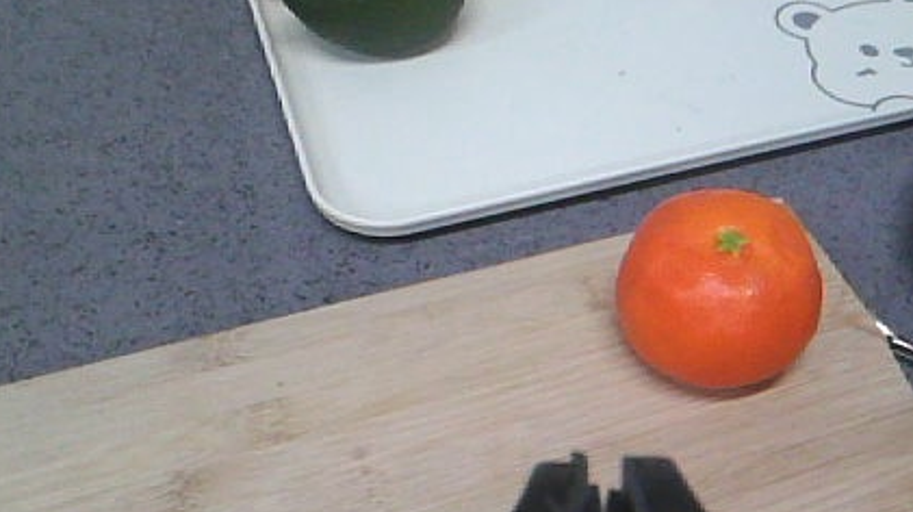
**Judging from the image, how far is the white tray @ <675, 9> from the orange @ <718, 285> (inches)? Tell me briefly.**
Somewhere around 10.0 inches.

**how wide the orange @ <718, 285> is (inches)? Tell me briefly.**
Just about 2.7 inches.

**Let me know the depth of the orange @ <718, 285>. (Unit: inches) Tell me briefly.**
Roughly 13.6 inches from the viewpoint.

